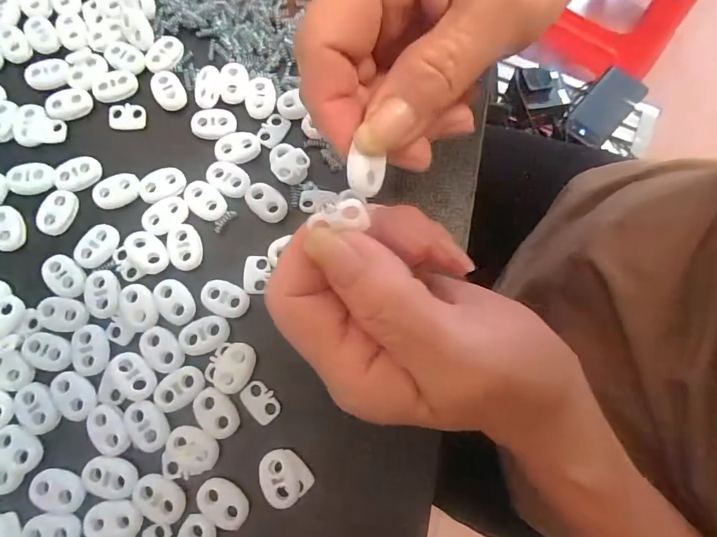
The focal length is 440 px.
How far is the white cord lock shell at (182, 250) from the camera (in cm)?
20.7
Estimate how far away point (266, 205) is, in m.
0.212
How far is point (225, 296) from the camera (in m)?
0.200
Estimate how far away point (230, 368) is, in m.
0.191
